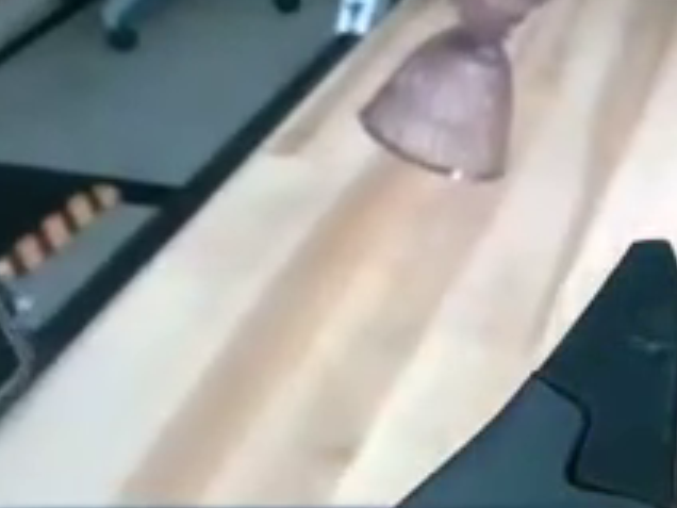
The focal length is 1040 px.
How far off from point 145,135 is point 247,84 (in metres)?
0.233

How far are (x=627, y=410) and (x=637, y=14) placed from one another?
568 millimetres

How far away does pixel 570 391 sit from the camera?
0.072 metres

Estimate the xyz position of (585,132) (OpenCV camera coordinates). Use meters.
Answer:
(0.122, -0.060, 0.508)

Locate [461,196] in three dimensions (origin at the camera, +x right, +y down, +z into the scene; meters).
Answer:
(0.057, -0.027, 0.489)

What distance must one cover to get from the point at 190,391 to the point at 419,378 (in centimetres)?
8.7

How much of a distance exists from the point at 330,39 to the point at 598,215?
242 millimetres

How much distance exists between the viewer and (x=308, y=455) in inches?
15.35

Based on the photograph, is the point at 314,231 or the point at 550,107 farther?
the point at 550,107

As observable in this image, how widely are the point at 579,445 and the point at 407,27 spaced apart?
1.918 ft

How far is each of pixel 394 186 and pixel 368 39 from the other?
0.156 meters

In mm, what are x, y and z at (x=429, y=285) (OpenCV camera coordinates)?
(39, 13, 445)

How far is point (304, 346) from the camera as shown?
0.433 metres

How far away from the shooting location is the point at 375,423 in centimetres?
39.3

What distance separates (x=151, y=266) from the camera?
495 mm

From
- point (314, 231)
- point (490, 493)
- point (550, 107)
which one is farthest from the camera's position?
point (550, 107)

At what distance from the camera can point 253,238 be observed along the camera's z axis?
0.497 m

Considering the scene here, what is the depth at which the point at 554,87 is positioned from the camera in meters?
0.547

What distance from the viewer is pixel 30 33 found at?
2.690 m

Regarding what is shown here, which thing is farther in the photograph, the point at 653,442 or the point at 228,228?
the point at 228,228

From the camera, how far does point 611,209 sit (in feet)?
1.499

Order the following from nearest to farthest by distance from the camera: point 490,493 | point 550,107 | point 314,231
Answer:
1. point 490,493
2. point 314,231
3. point 550,107

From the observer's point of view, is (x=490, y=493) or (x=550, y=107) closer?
(x=490, y=493)
